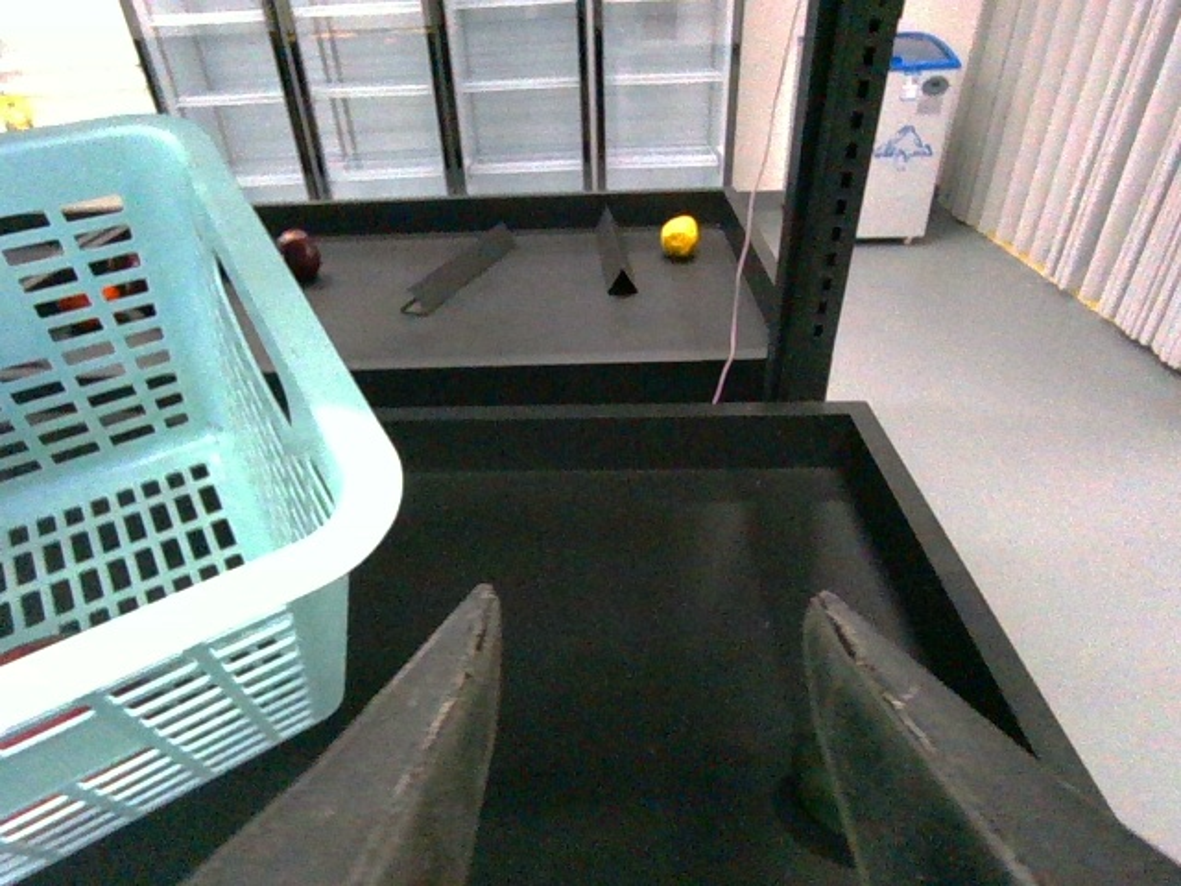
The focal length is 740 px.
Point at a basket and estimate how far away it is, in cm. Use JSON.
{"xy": [167, 460], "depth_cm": 42.2}
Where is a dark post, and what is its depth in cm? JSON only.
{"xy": [831, 183], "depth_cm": 66.8}
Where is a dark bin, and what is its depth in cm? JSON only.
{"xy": [886, 460], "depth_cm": 71.0}
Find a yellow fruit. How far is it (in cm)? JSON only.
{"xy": [683, 235], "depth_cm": 126.6}
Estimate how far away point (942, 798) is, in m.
0.07
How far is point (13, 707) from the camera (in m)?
0.16
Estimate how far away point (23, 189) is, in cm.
31.4
